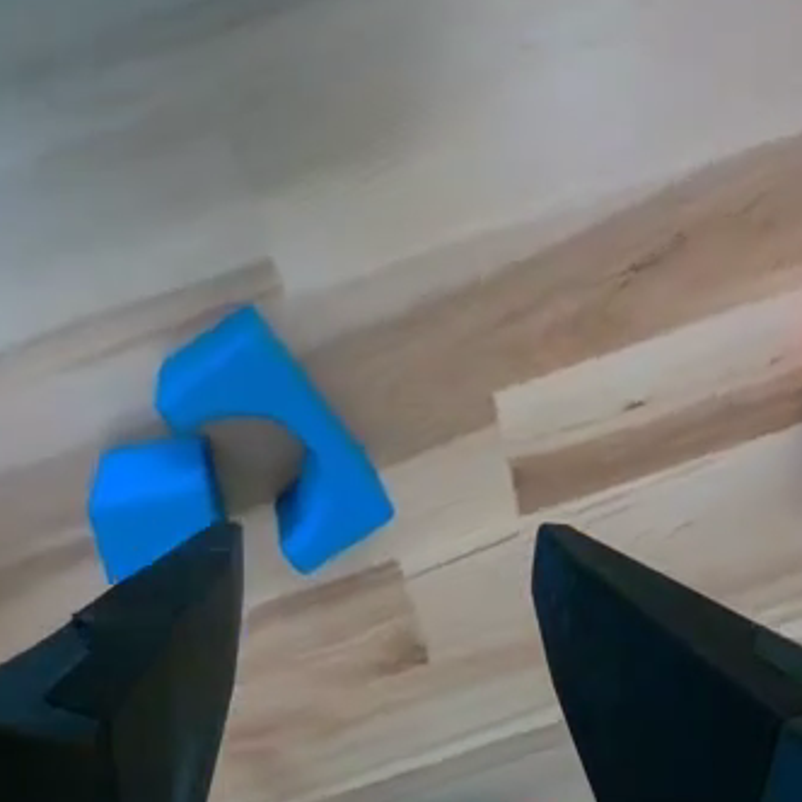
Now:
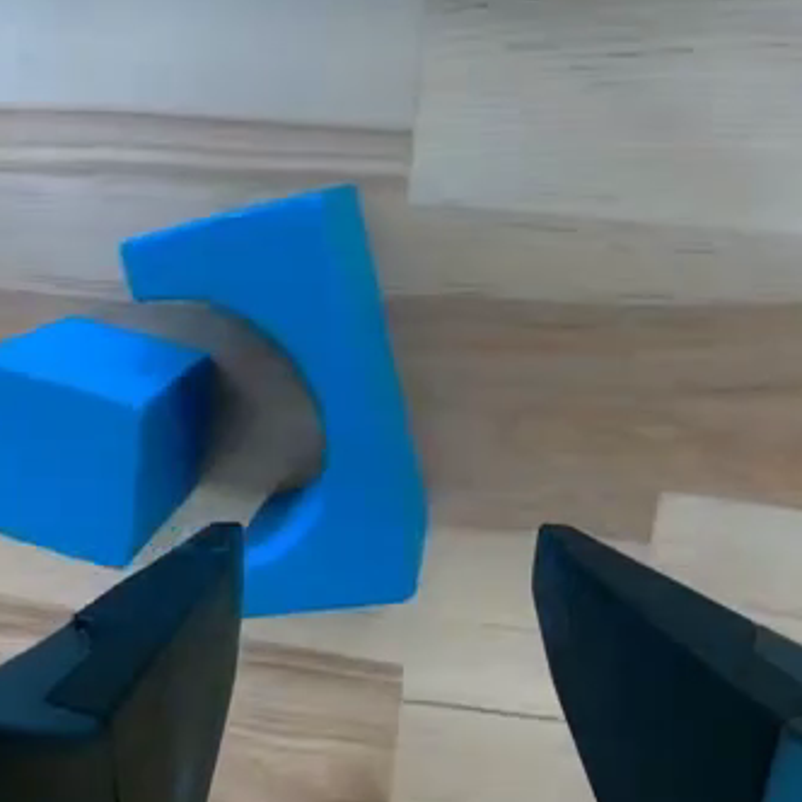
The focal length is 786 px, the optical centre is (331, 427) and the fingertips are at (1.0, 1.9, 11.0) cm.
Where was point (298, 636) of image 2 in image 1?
[328, 574]
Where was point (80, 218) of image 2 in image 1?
[100, 388]
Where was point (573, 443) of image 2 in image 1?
[435, 387]
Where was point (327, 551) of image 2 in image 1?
[332, 515]
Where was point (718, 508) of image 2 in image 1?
[524, 387]
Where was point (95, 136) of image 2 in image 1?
[82, 339]
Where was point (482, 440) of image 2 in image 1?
[385, 409]
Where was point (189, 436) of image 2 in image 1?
[215, 487]
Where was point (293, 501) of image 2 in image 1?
[295, 496]
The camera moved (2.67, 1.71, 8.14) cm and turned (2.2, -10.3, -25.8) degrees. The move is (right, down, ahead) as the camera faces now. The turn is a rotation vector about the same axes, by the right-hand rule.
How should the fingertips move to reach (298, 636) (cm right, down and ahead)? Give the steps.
Match in image 1: (328, 574)
Lens distortion: small
Without the rotation = (328, 574) rotated by (-2.2, 10.3, 25.8) degrees = (394, 621)
Shift in x = 394 - 298 = 96 px
Pixels from centre = 394 - 331 = 63 px
Depth = (focal length · move right - pixels from centre · move ahead) / shift = (786 · 2.67 - 63 · 8.14) / 96 = (2098.62 - 512.82) / 96 = 1585.8 / 96 = 16.5 cm
Right of the camera = (x - centre x) · depth / focal length = (298 - 331) · 16.5 / 786 = -0.7 cm
Down from the camera = (y - centre y) · depth / focal length = (636 - 427) · 16.5 / 786 = 4.4 cm
From the fingertips = (right, down, depth) - fingertips = (-0.7, 4.4, 16.5) - (1.0, 1.9, 11.0) = (-1.7, 2.5, 5.5) cm
Would the fingertips close on that exact spot? no
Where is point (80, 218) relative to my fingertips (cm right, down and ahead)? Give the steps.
Match in image 1: (100, 388)
Lens distortion: small
Without the rotation = (100, 388) rotated by (-2.2, 10.3, 25.8) degrees = (275, 356)
Shift in x = 275 - 80 = 195 px
Pixels from centre = 275 - 331 = -56 px
Depth = (focal length · move right - pixels from centre · move ahead) / shift = (786 · 2.67 - (-56) · 8.14) / 195 = (2098.62 - (-455.84)) / 195 = 2554.46 / 195 = 13.1 cm
Right of the camera = (x - centre x) · depth / focal length = (80 - 331) · 13.1 / 786 = -4.2 cm
Down from the camera = (y - centre y) · depth / focal length = (218 - 427) · 13.1 / 786 = -3.5 cm
From the fingertips = (right, down, depth) - fingertips = (-4.2, -3.5, 13.1) - (1.0, 1.9, 11.0) = (-5.2, -5.4, 2.1) cm
Would the fingertips close on that exact spot? no
